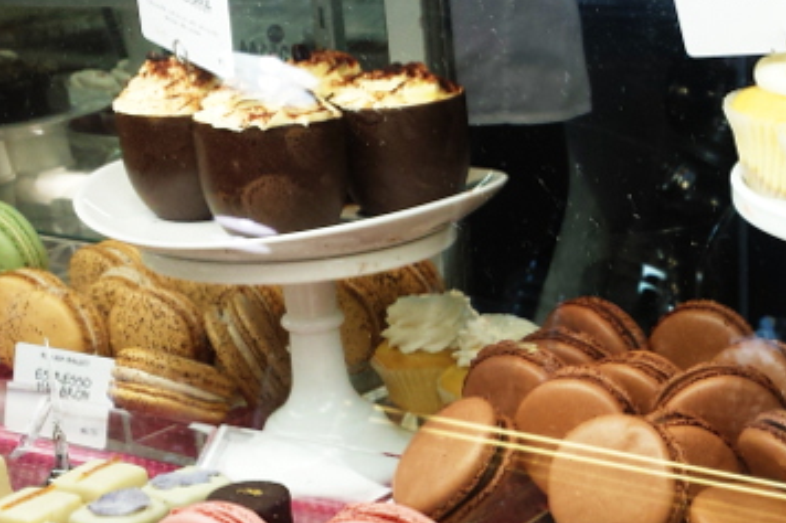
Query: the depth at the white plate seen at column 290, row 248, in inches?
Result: ~43.5 inches.
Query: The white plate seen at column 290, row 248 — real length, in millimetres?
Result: ~201 millimetres.
